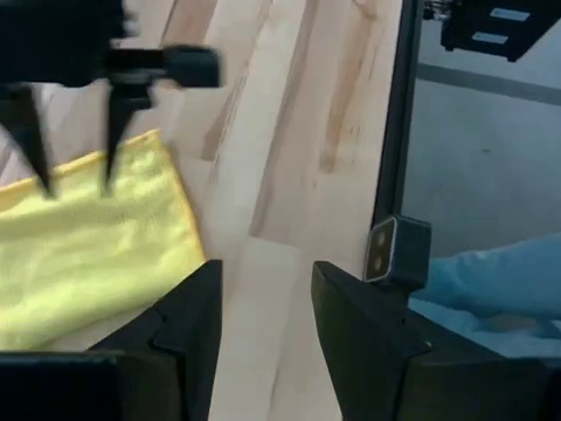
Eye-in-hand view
Relative to the end effector, the cloth @ (5, 267) falls on the left.
Relative to the camera, the cloth @ (5, 267) sits at a depth of 300 mm.
